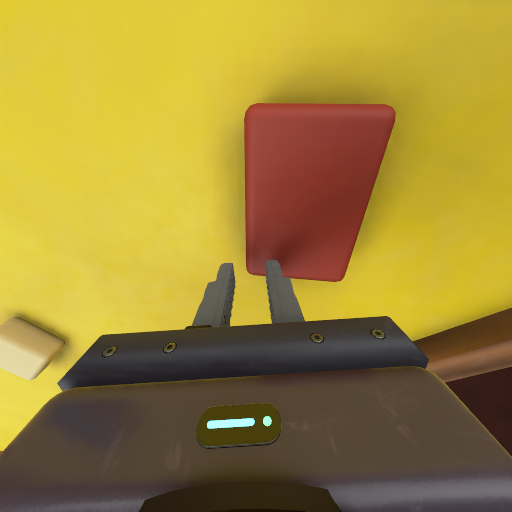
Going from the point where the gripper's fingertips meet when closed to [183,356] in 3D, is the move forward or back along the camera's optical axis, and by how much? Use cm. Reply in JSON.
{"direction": "back", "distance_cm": 9.9}

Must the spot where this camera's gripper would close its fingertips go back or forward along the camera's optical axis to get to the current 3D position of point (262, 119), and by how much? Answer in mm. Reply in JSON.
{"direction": "back", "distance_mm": 46}

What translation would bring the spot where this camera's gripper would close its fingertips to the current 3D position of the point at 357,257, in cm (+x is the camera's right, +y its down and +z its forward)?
(11.0, -1.2, 4.0)

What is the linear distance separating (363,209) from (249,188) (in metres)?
0.08

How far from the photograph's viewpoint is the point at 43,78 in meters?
0.15

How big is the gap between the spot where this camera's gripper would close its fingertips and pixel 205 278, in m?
0.10

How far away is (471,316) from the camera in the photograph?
22.7 centimetres

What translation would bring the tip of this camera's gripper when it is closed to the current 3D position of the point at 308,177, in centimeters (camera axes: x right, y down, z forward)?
(4.0, -6.6, -3.2)

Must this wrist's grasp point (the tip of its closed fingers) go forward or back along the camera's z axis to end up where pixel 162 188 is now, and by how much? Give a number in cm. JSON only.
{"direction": "forward", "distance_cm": 2.5}

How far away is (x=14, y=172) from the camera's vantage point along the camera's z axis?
0.647 feet

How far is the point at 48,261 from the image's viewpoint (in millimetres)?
258

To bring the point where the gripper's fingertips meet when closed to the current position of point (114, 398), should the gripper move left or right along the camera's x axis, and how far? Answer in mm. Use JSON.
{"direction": "left", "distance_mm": 33}

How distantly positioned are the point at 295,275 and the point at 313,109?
0.390 ft

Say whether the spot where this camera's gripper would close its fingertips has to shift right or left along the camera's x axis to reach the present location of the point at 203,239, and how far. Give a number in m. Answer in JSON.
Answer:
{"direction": "left", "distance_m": 0.052}

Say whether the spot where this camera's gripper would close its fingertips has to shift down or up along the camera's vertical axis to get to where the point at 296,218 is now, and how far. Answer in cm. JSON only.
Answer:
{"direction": "up", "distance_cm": 4.1}

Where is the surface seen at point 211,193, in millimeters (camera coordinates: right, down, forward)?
(-42, -59, 185)

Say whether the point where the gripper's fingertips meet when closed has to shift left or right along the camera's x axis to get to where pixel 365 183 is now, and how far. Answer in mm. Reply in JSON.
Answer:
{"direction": "right", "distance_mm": 77}

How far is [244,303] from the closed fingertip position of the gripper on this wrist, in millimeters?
107

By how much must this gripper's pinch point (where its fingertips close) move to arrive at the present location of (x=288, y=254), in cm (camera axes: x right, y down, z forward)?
(3.2, -1.4, 0.1)

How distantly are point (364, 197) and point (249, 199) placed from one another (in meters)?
0.08
